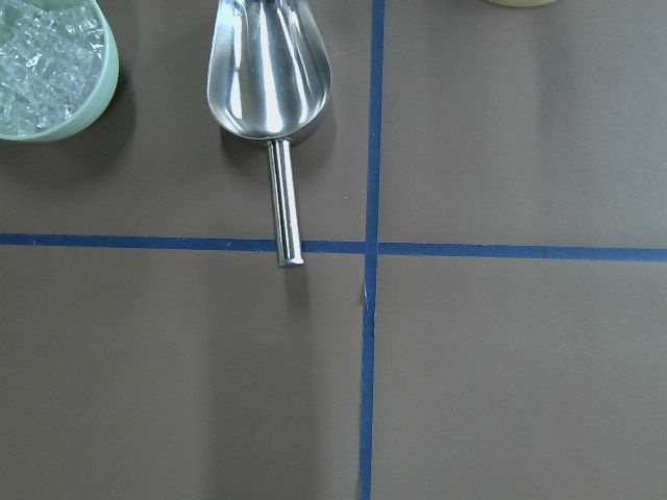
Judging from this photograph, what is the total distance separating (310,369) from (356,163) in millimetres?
174

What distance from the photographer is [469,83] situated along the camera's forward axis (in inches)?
15.67

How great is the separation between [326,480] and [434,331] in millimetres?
146

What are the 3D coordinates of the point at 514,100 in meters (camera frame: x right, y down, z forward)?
(0.147, -0.121, 0.395)

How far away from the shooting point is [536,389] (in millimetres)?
378

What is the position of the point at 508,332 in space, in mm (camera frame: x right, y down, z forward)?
(137, 67, 383)

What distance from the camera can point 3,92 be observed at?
384mm

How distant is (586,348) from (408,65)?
0.886 feet

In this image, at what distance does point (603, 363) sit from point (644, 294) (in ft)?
0.207

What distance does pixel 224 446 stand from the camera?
1.281 feet

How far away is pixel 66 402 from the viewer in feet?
1.316

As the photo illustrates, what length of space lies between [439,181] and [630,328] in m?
0.188

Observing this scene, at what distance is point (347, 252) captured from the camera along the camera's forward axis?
39.5 cm

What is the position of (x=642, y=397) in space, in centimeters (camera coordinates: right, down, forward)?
(23.9, 11.6, 37.3)

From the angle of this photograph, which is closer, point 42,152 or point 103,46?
point 103,46

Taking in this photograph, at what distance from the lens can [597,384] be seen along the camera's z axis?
376 millimetres

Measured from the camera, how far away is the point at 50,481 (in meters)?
0.397

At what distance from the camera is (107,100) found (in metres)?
0.387

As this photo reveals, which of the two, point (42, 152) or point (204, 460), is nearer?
point (204, 460)

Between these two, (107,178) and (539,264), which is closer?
(539,264)

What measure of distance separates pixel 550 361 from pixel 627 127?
0.652 feet
